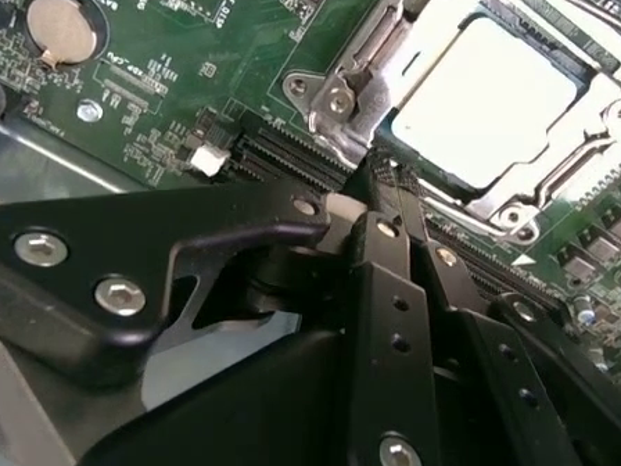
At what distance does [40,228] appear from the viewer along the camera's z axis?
0.075m

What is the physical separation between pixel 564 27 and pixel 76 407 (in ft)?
0.487

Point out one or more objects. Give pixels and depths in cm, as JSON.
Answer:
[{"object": "pale silvery-grey square cpu", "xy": [494, 85], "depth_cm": 15.2}, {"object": "thin silvery metal cpu cover", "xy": [361, 56], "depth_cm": 15.4}, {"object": "green circuit board", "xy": [180, 15], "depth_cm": 16.0}]

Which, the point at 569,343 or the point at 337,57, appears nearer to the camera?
the point at 569,343

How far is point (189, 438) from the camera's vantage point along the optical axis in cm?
6.2

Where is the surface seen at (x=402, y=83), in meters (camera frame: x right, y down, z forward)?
(0.027, -0.043, 0.156)

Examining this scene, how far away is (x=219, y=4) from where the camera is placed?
15.7cm

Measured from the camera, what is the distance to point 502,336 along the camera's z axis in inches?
3.78

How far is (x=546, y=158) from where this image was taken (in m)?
0.166

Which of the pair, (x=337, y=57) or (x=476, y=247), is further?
(x=476, y=247)

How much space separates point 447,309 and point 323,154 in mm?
90

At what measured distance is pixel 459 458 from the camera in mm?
74

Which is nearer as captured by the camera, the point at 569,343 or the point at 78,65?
the point at 569,343

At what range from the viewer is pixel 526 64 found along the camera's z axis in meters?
0.147

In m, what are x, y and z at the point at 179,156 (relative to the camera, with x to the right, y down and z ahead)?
(-0.044, -0.026, 0.188)

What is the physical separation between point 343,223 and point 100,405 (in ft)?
0.221

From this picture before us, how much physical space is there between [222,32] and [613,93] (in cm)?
11.4

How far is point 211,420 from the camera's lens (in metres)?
0.066
